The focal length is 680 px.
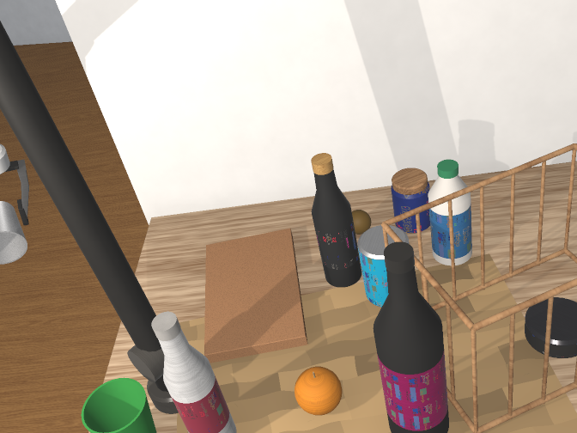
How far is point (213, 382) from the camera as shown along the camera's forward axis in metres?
0.83

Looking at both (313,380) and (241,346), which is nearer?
(313,380)

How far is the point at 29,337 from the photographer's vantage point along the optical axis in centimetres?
201.7

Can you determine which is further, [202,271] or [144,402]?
[202,271]

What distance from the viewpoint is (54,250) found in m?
2.33

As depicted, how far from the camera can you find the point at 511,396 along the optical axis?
0.82m

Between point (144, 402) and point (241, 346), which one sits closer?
point (144, 402)

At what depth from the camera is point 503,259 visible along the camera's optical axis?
1.07m

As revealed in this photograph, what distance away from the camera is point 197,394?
81.6 cm

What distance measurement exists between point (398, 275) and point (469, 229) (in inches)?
15.49

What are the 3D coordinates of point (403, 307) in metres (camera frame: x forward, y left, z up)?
(0.715, -0.121, -0.095)

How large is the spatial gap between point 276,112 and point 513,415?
2.012 ft

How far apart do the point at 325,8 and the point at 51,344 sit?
4.543ft

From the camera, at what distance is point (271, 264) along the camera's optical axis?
1.13 meters

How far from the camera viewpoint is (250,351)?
1005mm

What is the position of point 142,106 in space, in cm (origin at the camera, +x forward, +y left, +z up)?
(116.9, 25.3, 19.2)

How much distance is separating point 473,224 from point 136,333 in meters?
0.59
